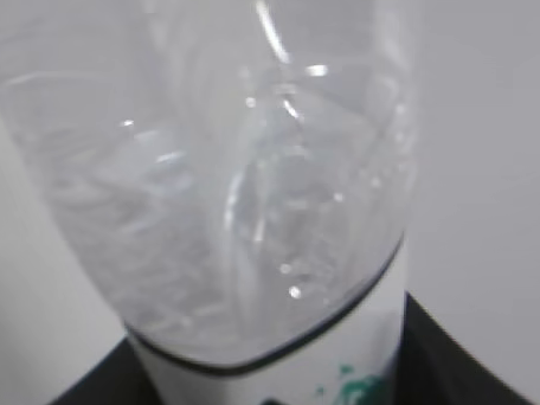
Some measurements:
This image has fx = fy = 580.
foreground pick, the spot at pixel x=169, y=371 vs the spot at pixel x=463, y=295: the spot at pixel x=169, y=371
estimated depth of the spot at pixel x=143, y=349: 0.09 m
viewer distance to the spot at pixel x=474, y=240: 0.35 m
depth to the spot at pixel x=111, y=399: 0.08 m
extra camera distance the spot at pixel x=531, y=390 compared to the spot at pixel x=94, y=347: 0.06 m
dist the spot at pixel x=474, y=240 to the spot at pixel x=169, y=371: 0.30 m
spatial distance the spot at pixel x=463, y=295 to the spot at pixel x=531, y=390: 0.06 m
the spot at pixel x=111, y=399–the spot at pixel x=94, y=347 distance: 0.21 m
